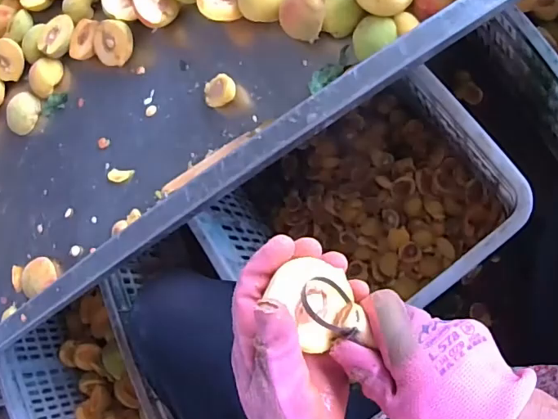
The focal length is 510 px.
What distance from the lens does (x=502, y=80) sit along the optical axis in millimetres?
754

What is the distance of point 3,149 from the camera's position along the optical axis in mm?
679

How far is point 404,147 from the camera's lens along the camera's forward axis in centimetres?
76.5

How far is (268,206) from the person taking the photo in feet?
3.019

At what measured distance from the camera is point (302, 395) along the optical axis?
11.67 inches

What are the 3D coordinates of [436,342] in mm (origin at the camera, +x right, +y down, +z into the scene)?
(94, 83, 290)

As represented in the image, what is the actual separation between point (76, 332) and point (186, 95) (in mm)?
656

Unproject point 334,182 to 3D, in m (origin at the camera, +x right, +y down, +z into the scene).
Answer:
(0.093, -0.044, 0.843)

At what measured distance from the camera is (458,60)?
2.672 ft

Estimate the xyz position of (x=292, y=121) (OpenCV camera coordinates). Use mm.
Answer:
(11, -77, 438)

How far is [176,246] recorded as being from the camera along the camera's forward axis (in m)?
0.970

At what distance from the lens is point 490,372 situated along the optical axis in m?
0.289

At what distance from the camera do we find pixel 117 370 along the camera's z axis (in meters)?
0.870
